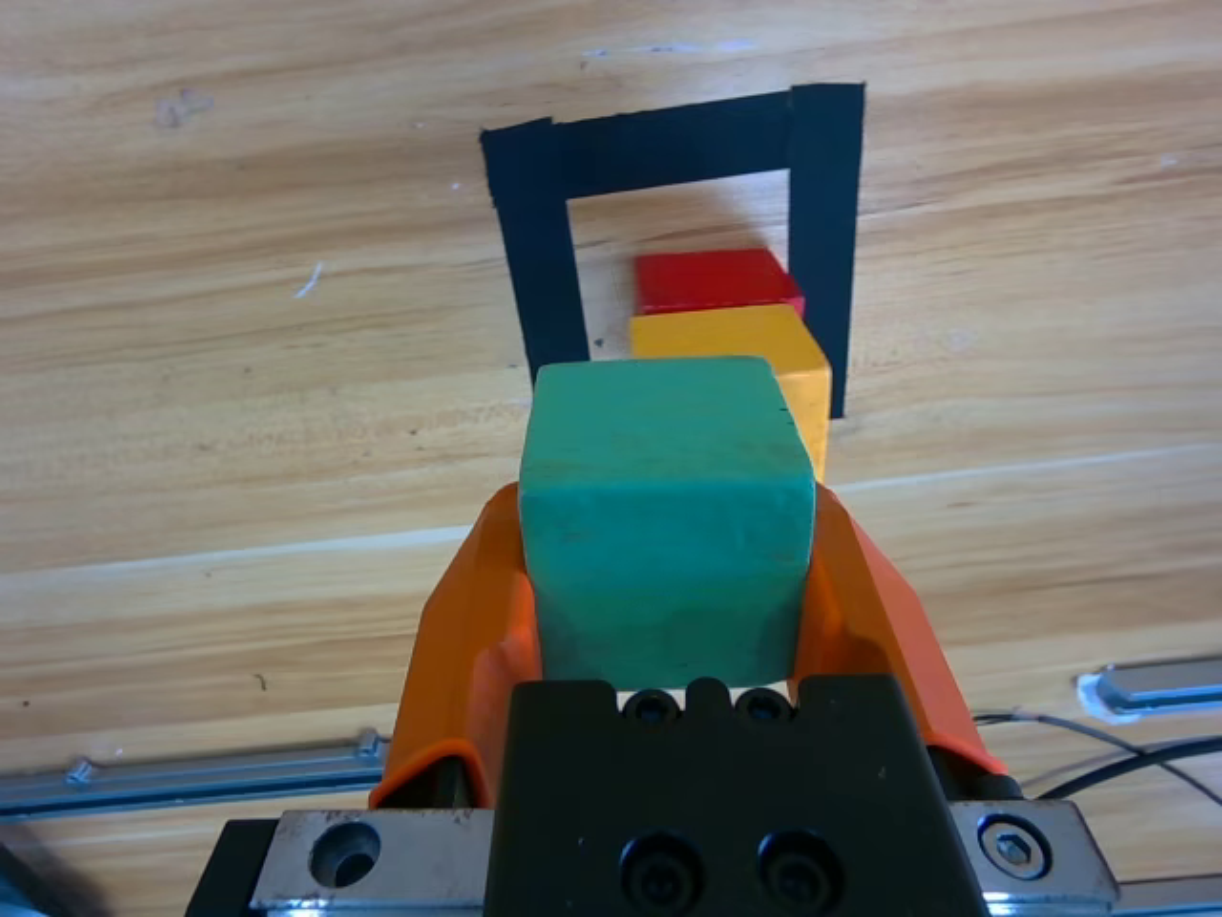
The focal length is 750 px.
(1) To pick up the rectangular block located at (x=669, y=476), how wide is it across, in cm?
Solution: About 4.1cm.
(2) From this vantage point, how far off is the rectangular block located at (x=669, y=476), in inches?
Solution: 4.0in or so.
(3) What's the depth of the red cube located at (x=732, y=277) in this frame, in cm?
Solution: Around 20.1cm.
